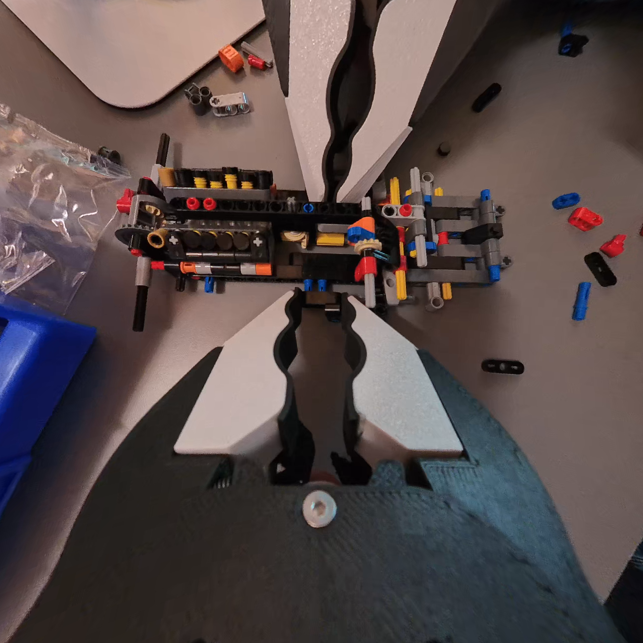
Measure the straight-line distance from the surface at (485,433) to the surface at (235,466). I get 60 mm.
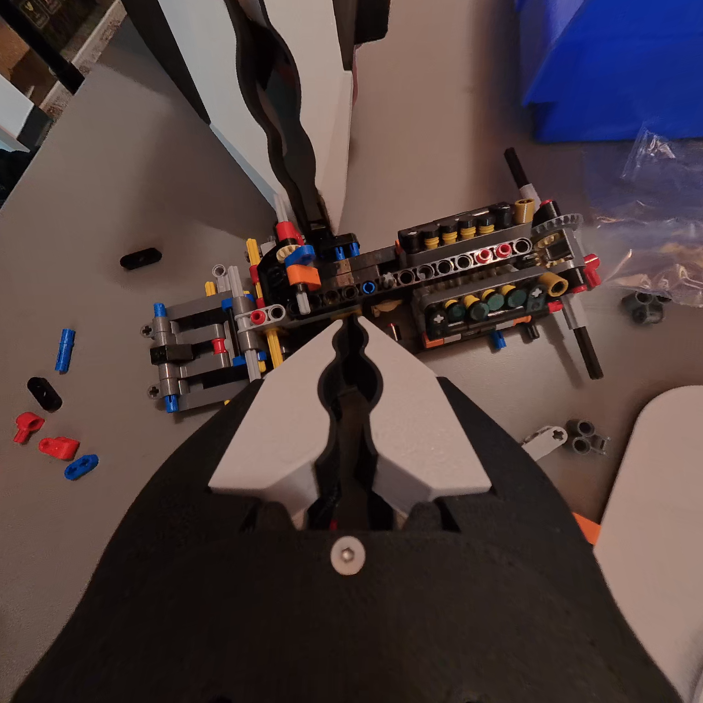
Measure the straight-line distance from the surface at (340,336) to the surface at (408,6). I get 239 mm.
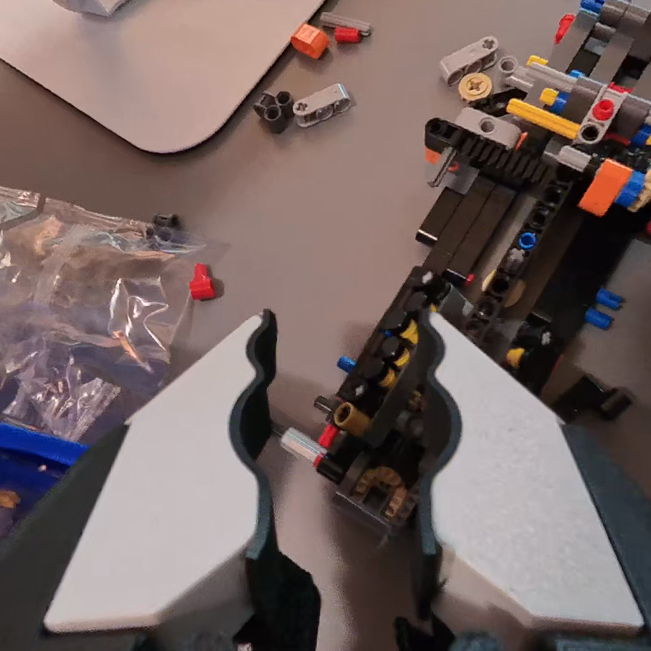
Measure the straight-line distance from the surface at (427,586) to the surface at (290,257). I get 153 mm.
